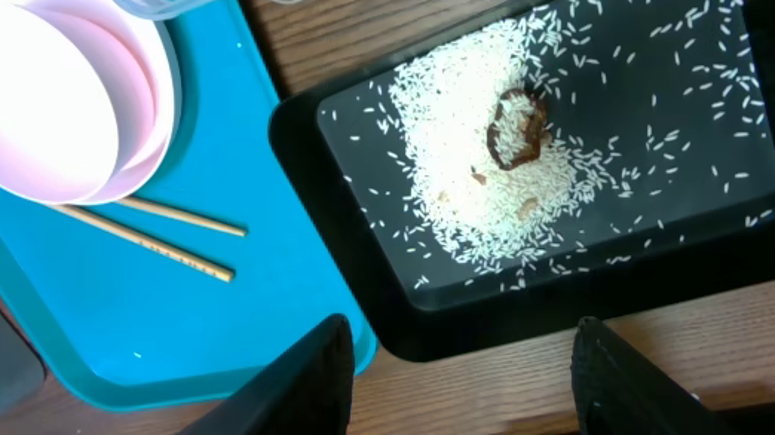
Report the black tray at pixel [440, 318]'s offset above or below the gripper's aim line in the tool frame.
Down: 0.166 metres
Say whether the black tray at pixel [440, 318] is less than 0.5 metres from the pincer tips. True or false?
True
